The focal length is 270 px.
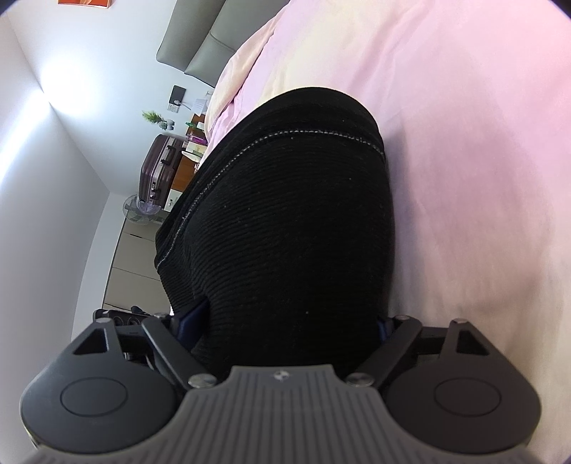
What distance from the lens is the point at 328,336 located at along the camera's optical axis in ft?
0.300

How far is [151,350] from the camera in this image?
0.246 feet

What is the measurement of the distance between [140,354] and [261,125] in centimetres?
10.7

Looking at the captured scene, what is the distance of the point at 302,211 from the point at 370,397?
3.03 inches

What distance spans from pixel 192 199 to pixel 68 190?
122.04 inches

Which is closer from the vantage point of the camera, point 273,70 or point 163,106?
point 273,70

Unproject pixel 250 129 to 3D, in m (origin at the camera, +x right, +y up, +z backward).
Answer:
(-0.016, 0.053, -0.118)

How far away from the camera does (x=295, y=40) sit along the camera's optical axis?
39.4cm

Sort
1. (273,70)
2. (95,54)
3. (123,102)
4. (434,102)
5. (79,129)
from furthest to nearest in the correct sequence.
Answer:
(79,129) → (123,102) → (95,54) → (273,70) → (434,102)

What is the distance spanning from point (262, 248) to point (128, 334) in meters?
0.059

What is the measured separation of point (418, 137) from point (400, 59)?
0.089 m

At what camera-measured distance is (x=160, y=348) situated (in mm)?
69

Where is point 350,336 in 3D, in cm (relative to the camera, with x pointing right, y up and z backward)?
(2.4, -3.5, -9.1)

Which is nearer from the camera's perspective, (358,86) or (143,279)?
(358,86)

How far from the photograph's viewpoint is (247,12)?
29.93 inches

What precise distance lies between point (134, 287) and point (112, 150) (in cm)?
162.3

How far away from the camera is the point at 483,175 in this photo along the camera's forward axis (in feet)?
0.315

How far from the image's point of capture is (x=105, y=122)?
1.765 meters

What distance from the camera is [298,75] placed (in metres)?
0.329

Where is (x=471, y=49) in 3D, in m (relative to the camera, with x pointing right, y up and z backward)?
(0.118, 0.120, -0.102)

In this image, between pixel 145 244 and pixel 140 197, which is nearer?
pixel 140 197

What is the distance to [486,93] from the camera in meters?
0.096

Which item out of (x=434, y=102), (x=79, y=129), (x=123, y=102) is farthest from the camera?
(x=79, y=129)
